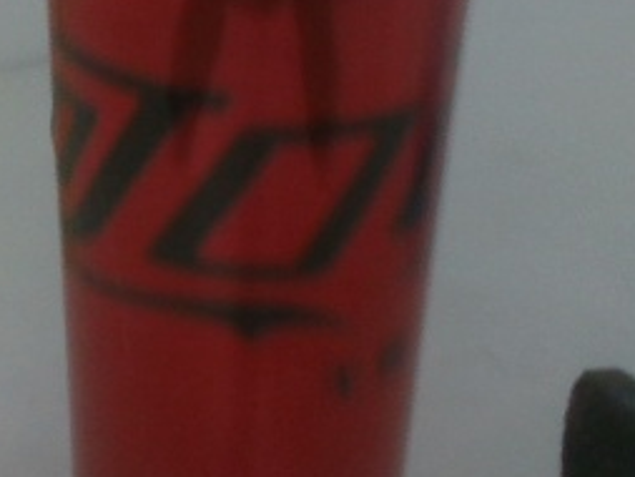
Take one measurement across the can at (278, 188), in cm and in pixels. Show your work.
True span ≈ 5.7 cm
Opposite edges: (58, 188), (437, 188)
Span in pixels = 437 − 58 = 379 px
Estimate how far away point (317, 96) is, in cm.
14.9
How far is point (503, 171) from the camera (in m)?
0.377
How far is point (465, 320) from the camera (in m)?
0.306
